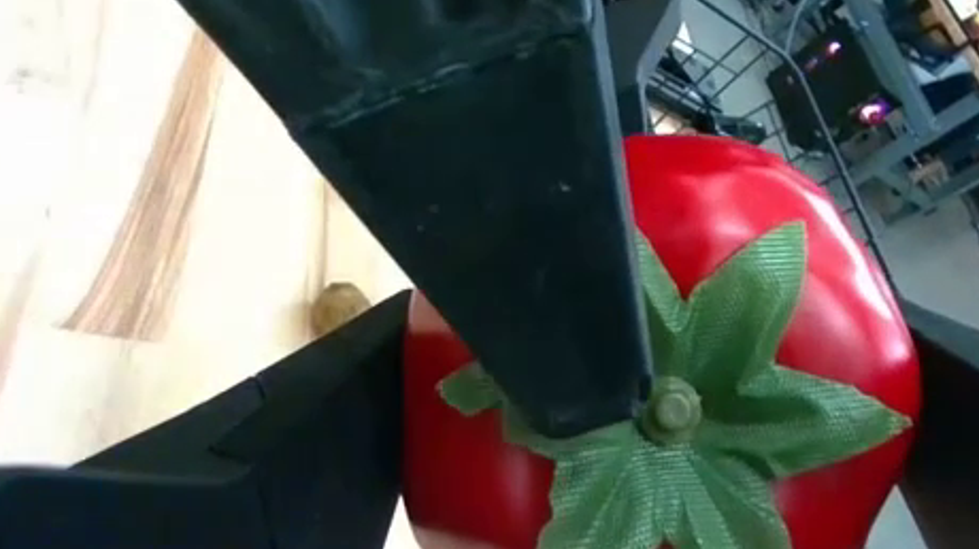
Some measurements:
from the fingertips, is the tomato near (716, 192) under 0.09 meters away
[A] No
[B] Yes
B

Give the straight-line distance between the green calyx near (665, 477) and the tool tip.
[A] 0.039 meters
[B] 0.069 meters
A

